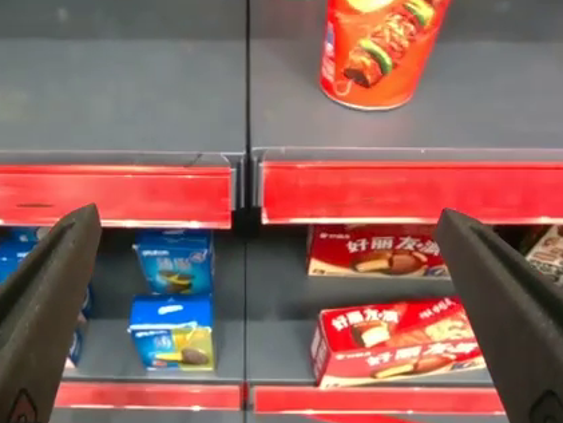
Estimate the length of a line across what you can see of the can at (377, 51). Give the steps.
Actual size ≈ 6.7 cm
Endpoints: (322, 51), (431, 51)
Size in pixels = 431 − 322 = 109 px
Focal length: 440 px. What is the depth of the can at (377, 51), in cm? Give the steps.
Distance = focal length × actual size ÷ size in pixels = 440 × 6.7 ÷ 109 = 27.0 cm
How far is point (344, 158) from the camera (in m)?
0.269
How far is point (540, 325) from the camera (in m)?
0.082
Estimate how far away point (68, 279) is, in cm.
9.8
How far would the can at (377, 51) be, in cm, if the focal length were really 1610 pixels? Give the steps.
Distance = focal length × actual size ÷ size in pixels = 1610 × 6.7 ÷ 109 = 99.0 cm
